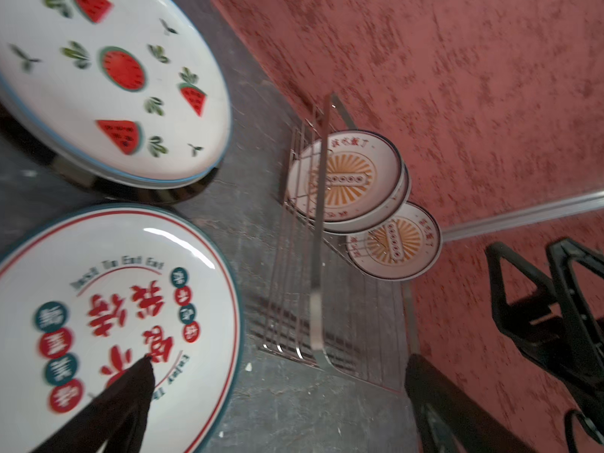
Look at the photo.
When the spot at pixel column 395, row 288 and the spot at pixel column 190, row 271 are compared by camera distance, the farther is the spot at pixel column 395, row 288.
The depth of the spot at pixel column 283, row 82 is 53.6 cm.
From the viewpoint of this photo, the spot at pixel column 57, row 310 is 15.7 cm away.
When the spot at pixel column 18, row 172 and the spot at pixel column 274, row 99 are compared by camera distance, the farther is the spot at pixel column 274, row 99.
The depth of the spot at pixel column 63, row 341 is 15.7 cm.
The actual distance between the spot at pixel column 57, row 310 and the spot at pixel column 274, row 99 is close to 45.5 cm.
